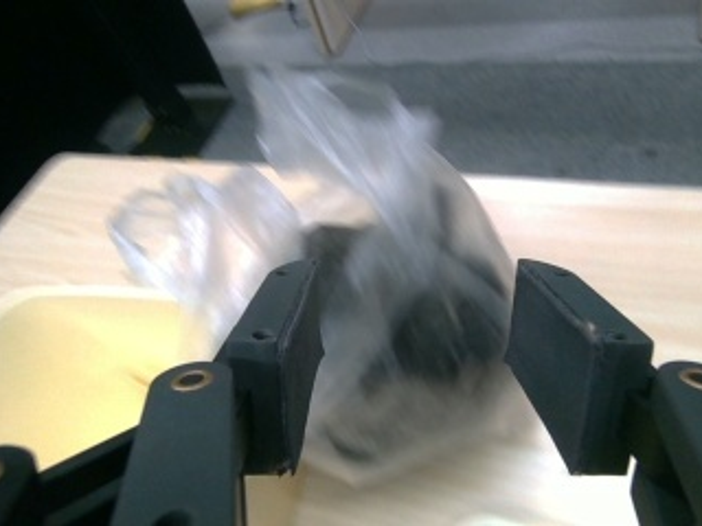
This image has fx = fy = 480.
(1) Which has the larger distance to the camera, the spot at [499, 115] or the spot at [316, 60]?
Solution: The spot at [316, 60]
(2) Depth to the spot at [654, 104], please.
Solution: 1.22m
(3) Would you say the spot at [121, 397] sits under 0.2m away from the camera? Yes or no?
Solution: No
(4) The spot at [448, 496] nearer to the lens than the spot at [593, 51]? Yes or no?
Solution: Yes
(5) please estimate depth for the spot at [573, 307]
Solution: 0.08m
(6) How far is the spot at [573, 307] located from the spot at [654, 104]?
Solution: 1.44m
